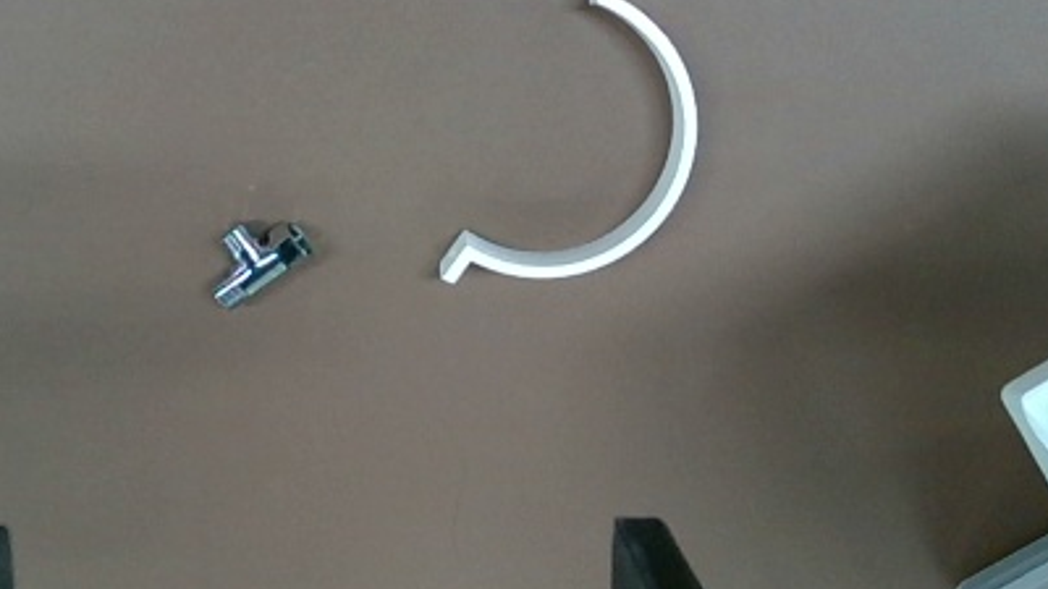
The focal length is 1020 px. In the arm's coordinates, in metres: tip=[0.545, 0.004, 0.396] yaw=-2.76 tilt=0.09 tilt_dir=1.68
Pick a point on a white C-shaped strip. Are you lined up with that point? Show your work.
White C-shaped strip: at (535, 265)
Where the gripper would land: (382, 144)
Gap right in the picture ~ 0.082 m
Gap up in the picture ~ -0.066 m
Picture right, in the arm's axes = (cos(yaw), sin(yaw)) = (cos(-2.76), sin(-2.76)) = (-0.928, -0.372)
Picture up, in the arm's axes = (-sin(yaw), cos(yaw)) = (0.372, -0.928)
Move = gap right * picture right + gap up * picture up = 0.082 * (-0.928, -0.372) + (-0.066) * (0.372, -0.928) = (-0.101, 0.031) m
Target = tip + move = (0.545, 0.004) + (-0.101, 0.031) = (0.444, 0.035) m
Length of the move = sqrt((-0.101)**2 + 0.031**2) = 0.106 m
Lined up (within 0.02 m)? 0.106 >= 0.02, so no
